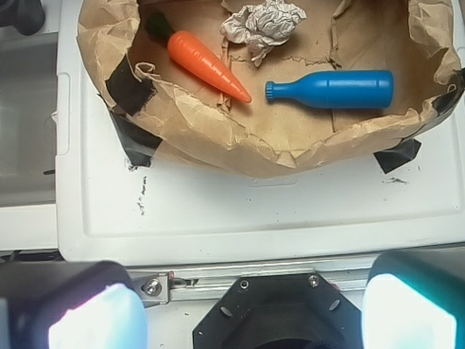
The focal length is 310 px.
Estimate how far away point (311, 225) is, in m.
0.28
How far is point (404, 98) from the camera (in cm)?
27.8
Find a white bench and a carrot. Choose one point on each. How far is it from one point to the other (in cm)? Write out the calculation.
White bench: pixel (265, 215), depth ≈ 28.6 cm
Carrot: pixel (205, 65), depth ≈ 27.3 cm
Gap across the image ≈ 14.3 cm
Depth gap = 28.6 − 27.3 = 1.3 cm
Straight-line distance = √(gap across the image² + depth gap²) = √(14.3² + 1.3²) = 14.4 cm
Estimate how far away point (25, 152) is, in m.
0.34
